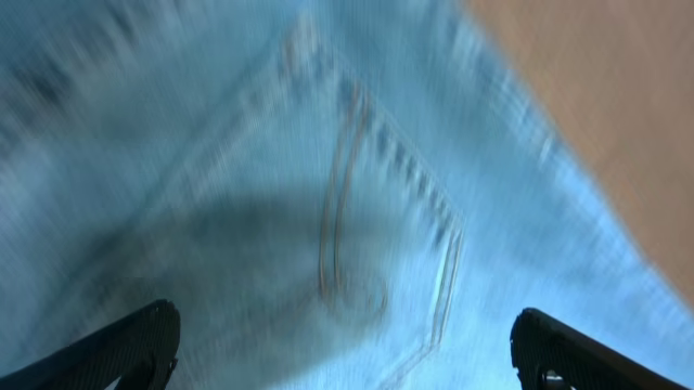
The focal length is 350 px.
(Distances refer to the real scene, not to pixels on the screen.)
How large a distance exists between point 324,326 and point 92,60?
142mm

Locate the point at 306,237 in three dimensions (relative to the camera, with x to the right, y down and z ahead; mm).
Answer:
(-19, 19, 158)

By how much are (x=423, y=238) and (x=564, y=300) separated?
0.404 feet

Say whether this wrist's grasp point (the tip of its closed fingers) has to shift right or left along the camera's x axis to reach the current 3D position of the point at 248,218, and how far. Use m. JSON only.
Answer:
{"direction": "left", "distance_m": 0.041}

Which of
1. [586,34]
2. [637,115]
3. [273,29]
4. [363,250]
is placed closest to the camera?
[273,29]

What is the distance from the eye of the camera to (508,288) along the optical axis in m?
0.209

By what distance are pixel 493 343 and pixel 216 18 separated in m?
0.222

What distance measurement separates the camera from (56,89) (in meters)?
0.119

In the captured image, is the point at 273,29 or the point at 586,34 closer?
the point at 273,29

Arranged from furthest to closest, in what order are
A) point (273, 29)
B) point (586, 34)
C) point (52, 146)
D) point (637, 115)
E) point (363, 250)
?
1. point (637, 115)
2. point (586, 34)
3. point (363, 250)
4. point (273, 29)
5. point (52, 146)

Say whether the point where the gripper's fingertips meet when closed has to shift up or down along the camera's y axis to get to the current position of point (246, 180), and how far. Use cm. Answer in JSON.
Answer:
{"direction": "up", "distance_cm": 4.0}

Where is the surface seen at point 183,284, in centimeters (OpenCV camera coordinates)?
(-6.6, 3.6, 14.2)

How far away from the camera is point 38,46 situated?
0.379 feet

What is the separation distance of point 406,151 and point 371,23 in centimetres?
6.0

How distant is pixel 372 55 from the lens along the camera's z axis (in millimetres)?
159

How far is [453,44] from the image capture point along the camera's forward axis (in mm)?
174

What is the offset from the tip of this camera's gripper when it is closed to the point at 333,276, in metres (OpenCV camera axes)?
(-0.006, 0.004, 0.071)

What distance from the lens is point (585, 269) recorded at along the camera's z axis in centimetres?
23.3

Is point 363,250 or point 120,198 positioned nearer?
point 120,198

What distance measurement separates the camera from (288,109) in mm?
149

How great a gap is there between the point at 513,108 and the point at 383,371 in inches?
6.22

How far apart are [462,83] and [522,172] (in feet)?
0.212

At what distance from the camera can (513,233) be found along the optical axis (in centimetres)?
20.5

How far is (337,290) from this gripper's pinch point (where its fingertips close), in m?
0.073

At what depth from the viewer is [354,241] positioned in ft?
0.549

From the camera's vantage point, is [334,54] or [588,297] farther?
[588,297]

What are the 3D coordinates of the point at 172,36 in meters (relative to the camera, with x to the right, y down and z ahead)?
(-0.065, -0.059, 0.129)
